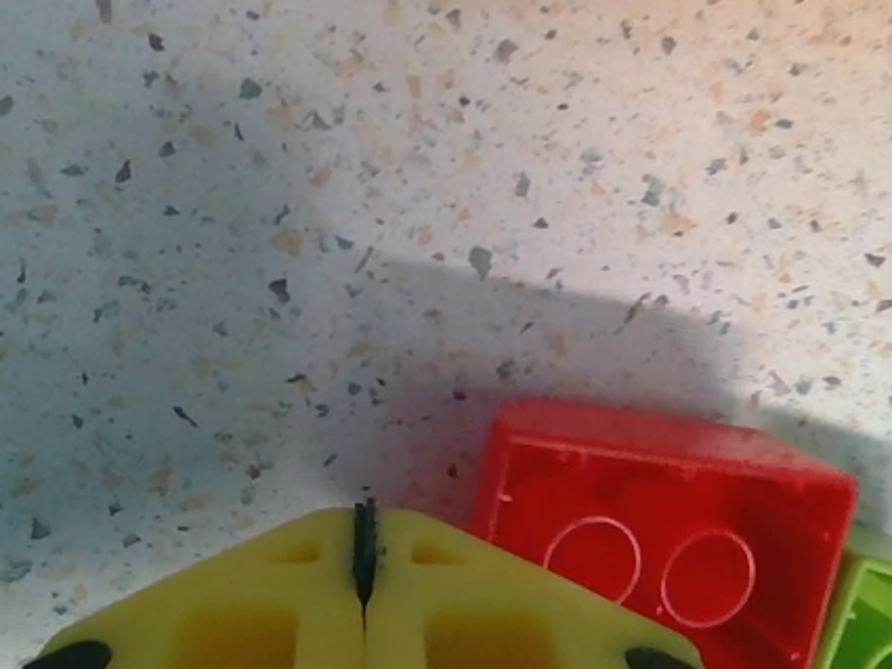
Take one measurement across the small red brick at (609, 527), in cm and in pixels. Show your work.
Physical size ≈ 4.6 cm
Endpoints: (478, 488), (828, 592)
Size in pixels = √((828 − 478)² + (592 − 488)²) = 365 px
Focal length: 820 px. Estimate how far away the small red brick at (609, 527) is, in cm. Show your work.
Depth = focal length × physical size ÷ size in pixels = 820 × 4.6 ÷ 365 = 10.3 cm
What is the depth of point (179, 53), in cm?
10.3
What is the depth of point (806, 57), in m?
0.119
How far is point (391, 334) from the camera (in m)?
0.112
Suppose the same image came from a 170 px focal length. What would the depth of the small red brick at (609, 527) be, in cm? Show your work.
Depth = focal length × physical size ÷ size in pixels = 170 × 4.6 ÷ 365 = 2.1 cm
